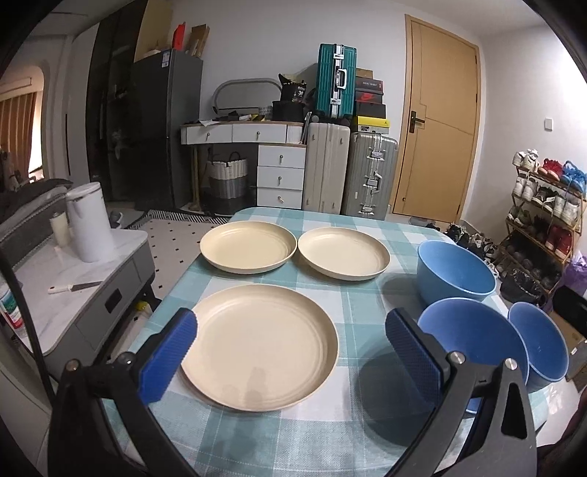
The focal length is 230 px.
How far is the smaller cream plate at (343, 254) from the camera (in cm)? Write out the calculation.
Real size: about 19.8 cm
Edge pixels: (298, 246), (390, 261)
Size in pixels = sqrt((390 - 298)^2 + (261 - 246)^2) = 93 px
Depth = focal length * real size / size in pixels = 230 * 19.8 / 93 = 49.0 cm
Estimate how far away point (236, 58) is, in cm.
153.6
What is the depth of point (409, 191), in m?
2.020
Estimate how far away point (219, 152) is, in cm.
200.1
